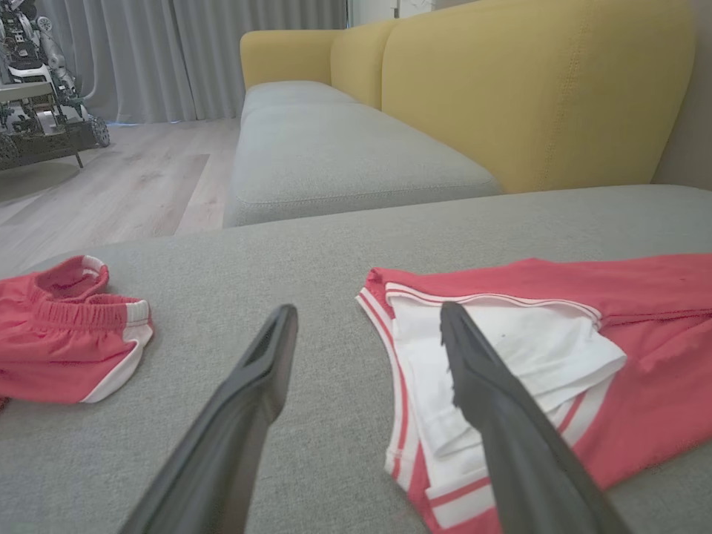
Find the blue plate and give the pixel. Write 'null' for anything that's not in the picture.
null
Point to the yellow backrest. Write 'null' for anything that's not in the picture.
(x=537, y=82)
